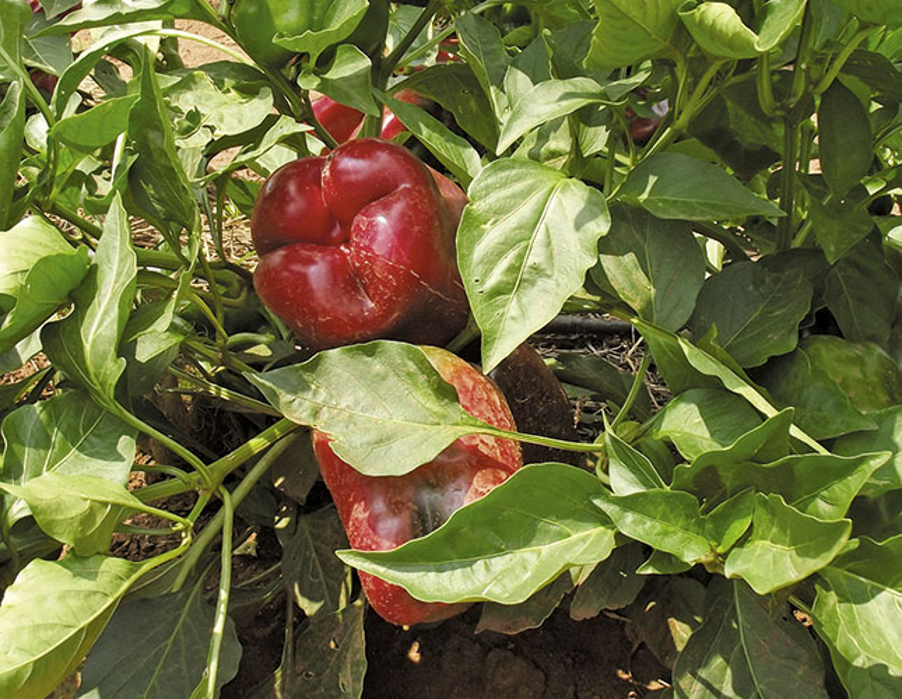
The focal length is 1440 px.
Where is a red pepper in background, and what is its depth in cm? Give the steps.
Position in the image: (421, 489)
Edges: (362, 585), (488, 380)
Apparent span = √((488 - 362)² + (585 - 380)²) = 241 px
True span ≈ 9.9 cm
Distance = focal length × true span / apparent span = 1440 × 9.9 / 241 = 59.2 cm
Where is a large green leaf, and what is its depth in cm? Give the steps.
Position in the image: (502, 540)
Edges: (346, 562), (597, 509)
Apparent span = √((597 - 346)² + (562 - 509)²) = 257 px
True span ≈ 9.4 cm
Distance = focal length × true span / apparent span = 1440 × 9.4 / 257 = 52.7 cm
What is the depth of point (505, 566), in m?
0.523
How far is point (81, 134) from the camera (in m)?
0.569
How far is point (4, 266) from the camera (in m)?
0.544
